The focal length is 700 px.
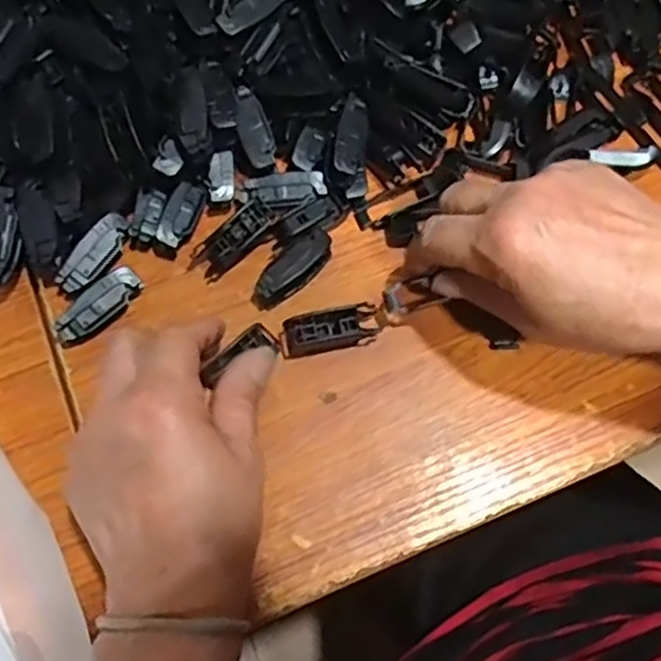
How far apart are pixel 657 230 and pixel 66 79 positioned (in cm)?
30.5

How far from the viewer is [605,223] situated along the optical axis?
0.282 meters

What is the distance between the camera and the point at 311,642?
85.5cm

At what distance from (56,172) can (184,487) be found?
19.3 cm

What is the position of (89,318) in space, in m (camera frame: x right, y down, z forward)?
(-0.123, -0.006, 0.354)

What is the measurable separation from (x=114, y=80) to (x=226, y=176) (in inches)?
3.02

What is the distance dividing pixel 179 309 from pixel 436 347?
139 millimetres

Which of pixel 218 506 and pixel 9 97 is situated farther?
pixel 9 97

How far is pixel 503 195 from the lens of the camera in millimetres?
299

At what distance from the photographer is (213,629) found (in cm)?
25.6

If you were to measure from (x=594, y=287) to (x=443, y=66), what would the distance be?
192 millimetres

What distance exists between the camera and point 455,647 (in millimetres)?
398

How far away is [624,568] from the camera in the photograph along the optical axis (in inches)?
15.91

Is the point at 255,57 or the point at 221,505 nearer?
the point at 221,505

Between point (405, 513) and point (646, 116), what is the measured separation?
0.271 metres

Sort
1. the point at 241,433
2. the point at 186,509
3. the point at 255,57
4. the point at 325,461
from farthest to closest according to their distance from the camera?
the point at 255,57
the point at 325,461
the point at 241,433
the point at 186,509

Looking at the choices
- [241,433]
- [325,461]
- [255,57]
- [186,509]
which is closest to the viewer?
[186,509]

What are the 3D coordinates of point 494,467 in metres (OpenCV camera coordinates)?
(0.082, 0.068, 0.345)

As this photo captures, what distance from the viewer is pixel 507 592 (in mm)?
421

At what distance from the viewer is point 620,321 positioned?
0.276 m

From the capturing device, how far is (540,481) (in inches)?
13.44

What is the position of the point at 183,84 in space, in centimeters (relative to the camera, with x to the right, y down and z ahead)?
(-7.6, -12.7, 35.9)

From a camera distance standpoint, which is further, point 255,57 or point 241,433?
point 255,57
